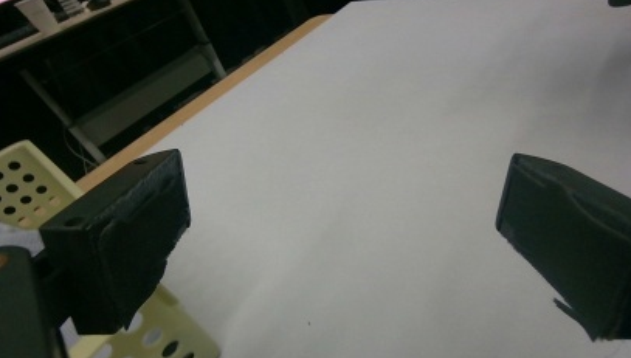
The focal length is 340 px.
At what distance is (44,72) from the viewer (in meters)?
1.353

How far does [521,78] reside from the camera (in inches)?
11.97

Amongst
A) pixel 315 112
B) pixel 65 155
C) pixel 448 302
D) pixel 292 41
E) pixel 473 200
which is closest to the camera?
pixel 448 302

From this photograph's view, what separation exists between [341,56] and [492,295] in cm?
36.3

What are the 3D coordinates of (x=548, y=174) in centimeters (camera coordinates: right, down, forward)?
(5.3, -0.1, 7.5)

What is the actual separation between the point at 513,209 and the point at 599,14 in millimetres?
399

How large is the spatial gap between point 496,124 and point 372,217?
0.131m

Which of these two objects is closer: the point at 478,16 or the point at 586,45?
the point at 586,45

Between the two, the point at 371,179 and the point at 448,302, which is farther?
the point at 371,179

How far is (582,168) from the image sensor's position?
0.704ft

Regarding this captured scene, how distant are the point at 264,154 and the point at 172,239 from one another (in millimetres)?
253

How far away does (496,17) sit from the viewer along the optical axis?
0.407 metres

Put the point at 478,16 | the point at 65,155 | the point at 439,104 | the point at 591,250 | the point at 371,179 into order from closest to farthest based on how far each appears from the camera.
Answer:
1. the point at 591,250
2. the point at 371,179
3. the point at 439,104
4. the point at 478,16
5. the point at 65,155

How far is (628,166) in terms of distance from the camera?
20.6 cm

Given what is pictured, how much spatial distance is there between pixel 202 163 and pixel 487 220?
27.1cm

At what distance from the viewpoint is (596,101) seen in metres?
0.255

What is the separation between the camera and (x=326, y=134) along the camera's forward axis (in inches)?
12.88

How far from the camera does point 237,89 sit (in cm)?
47.1

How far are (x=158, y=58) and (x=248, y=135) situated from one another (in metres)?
1.619

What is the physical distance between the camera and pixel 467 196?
22.5cm

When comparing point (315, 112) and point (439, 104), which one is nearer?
point (439, 104)

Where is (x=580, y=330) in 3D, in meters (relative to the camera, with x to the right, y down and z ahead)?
(0.121, 0.070, 0.152)

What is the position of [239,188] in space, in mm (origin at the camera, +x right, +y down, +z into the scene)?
(-68, 8, 303)
